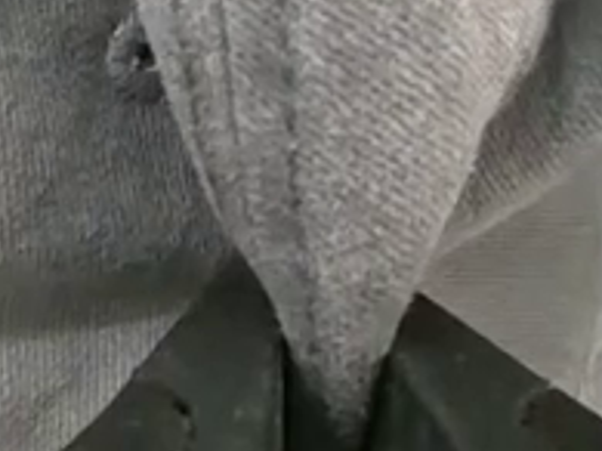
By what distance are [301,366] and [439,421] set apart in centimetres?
1.4

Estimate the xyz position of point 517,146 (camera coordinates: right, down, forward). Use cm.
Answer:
(2.2, -0.8, 10.4)

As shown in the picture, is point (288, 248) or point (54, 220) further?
point (54, 220)

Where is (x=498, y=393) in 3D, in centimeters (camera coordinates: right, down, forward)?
(1.4, 1.2, 7.6)

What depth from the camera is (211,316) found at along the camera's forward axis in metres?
0.09

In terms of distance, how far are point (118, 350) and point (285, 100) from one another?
0.142ft

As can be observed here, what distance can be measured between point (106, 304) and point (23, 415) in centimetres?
1.5

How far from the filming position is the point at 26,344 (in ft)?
0.35

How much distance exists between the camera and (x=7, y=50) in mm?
101

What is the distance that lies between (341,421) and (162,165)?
0.04 m

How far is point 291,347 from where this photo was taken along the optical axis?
0.09m

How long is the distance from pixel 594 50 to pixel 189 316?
48 millimetres

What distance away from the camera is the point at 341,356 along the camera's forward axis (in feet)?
0.28

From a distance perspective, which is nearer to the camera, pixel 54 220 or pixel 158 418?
pixel 158 418

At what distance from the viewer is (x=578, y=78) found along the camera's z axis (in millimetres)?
102

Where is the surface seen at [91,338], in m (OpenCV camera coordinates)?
(-0.023, 0.012, 0.109)

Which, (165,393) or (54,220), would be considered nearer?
(165,393)

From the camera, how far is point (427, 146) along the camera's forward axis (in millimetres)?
82

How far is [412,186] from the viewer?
0.08 meters

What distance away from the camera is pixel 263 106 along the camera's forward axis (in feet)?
0.25
